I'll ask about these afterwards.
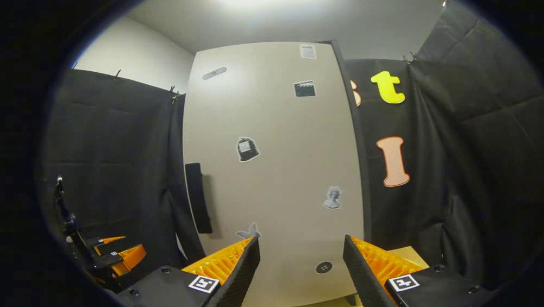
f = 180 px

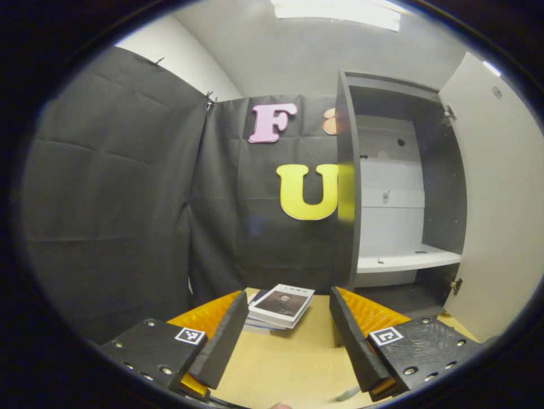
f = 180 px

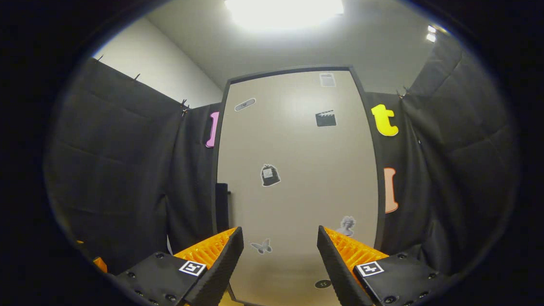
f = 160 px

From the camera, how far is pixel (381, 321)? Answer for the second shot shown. approximately 3.1 in
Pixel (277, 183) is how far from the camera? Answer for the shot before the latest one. approximately 41.3 in
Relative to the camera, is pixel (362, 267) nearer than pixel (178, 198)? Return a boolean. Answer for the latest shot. true
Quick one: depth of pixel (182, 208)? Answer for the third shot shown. approximately 29.5 in
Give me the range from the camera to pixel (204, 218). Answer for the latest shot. approximately 29.2 in
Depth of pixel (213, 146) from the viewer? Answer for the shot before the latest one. approximately 45.4 in
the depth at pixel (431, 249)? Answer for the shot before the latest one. approximately 18.1 in
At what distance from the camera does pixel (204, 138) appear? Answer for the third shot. approximately 32.2 in
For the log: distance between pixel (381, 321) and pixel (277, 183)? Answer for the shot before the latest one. approximately 39.2 in
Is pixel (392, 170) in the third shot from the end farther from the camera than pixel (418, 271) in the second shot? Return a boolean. true
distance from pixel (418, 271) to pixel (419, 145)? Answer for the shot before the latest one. approximately 26.6 in
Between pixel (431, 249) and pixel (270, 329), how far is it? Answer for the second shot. approximately 27.3 in
